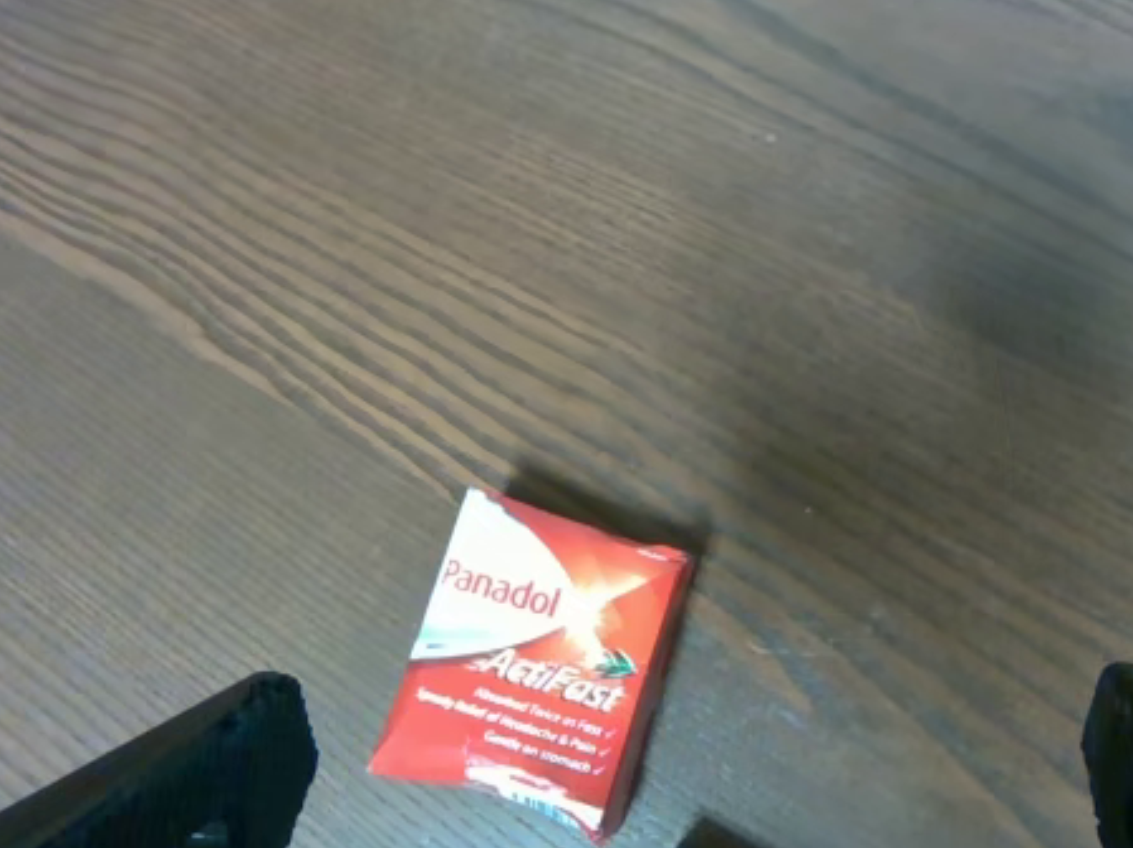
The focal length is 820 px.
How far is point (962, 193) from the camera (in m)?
0.308
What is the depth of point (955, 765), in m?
0.247
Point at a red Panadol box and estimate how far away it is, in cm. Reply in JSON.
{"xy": [523, 710], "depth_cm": 22.6}
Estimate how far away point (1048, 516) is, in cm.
26.8
